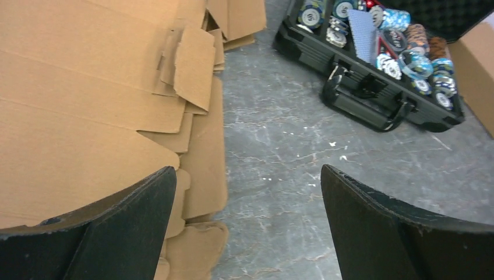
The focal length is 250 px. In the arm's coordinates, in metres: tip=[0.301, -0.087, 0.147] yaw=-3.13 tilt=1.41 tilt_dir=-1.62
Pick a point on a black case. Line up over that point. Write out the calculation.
Black case: pixel (360, 87)
Where the gripper would land: (213, 215)
Offset right in the picture ~ 0.214 m
Offset up in the picture ~ 0.204 m
Picture right, in the arm's axes = (cos(yaw), sin(yaw)) = (cos(-3.13), sin(-3.13)) = (-1.000, -0.012)
Picture up, in the arm's axes = (-sin(yaw), cos(yaw)) = (0.012, -1.000)
Move = offset right * picture right + offset up * picture up = 0.214 * (-1.000, -0.012) + 0.204 * (0.012, -1.000) = (-0.212, -0.207) m
Goal = tip + move = (0.301, -0.087) + (-0.212, -0.207) = (0.089, -0.294) m
Length of the move = sqrt((-0.212)**2 + (-0.207)**2) = 0.296 m
Lined up before the move (within 0.02 m)? 0.296 >= 0.02, so no
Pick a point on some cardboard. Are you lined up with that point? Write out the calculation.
Cardboard: pixel (203, 161)
Where the gripper would land: (213, 215)
Offset right in the picture ~ -0.014 m
Offset up in the picture ~ 0.052 m
Picture right, in the arm's axes = (cos(yaw), sin(yaw)) = (cos(-3.13), sin(-3.13)) = (-1.000, -0.012)
Picture up, in the arm's axes = (-sin(yaw), cos(yaw)) = (0.012, -1.000)
Move = offset right * picture right + offset up * picture up = -0.014 * (-1.000, -0.012) + 0.052 * (0.012, -1.000) = (0.015, -0.052) m
Goal = tip + move = (0.301, -0.087) + (0.015, -0.052) = (0.316, -0.139) m
Length of the move = sqrt(0.015**2 + (-0.052)**2) = 0.054 m
Lined up (within 0.02 m)? 0.054 >= 0.02, so no
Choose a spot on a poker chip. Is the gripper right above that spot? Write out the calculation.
Poker chip: pixel (420, 84)
Where the gripper would land: (213, 215)
Offset right in the picture ~ 0.316 m
Offset up in the picture ~ 0.216 m
Picture right, in the arm's axes = (cos(yaw), sin(yaw)) = (cos(-3.13), sin(-3.13)) = (-1.000, -0.012)
Picture up, in the arm's axes = (-sin(yaw), cos(yaw)) = (0.012, -1.000)
Move = offset right * picture right + offset up * picture up = 0.316 * (-1.000, -0.012) + 0.216 * (0.012, -1.000) = (-0.313, -0.220) m
Goal = tip + move = (0.301, -0.087) + (-0.313, -0.220) = (-0.012, -0.307) m
Length of the move = sqrt((-0.313)**2 + (-0.220)**2) = 0.383 m
Lined up (within 0.02 m)? 0.383 >= 0.02, so no
